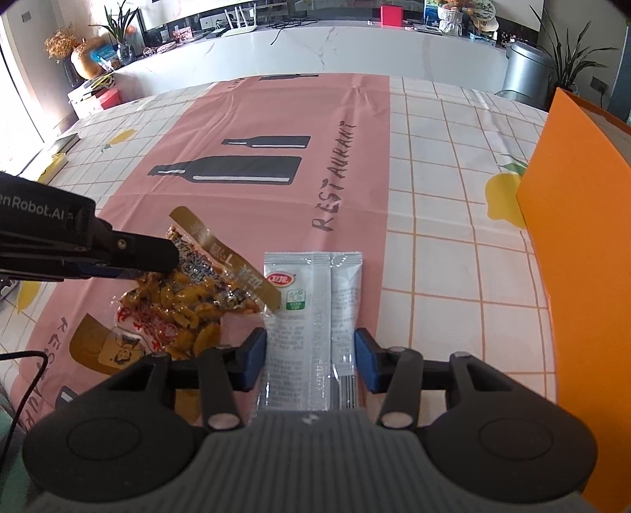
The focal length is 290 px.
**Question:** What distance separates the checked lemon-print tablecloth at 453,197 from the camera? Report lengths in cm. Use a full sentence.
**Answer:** The checked lemon-print tablecloth at 453,197 sits 23.0 cm from the camera.

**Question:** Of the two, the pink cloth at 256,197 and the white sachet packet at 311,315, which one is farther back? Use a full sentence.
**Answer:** Of the pink cloth at 256,197 and the white sachet packet at 311,315, the camera is farther from the pink cloth.

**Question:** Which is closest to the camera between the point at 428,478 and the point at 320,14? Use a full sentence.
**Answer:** Depth-wise, of the point at 428,478 and the point at 320,14, the nearer is the point at 428,478.

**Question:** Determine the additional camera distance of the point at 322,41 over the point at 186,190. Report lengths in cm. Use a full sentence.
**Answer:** How much farther the point at 322,41 is than the point at 186,190 from the camera: 96.9 cm.

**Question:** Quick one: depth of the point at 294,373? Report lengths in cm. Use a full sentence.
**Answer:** Seen from the camera, the point at 294,373 lies at a depth of 13.5 cm.

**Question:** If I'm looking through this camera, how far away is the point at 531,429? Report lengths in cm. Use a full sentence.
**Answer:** The point at 531,429 appears at a camera distance of 4.3 cm.

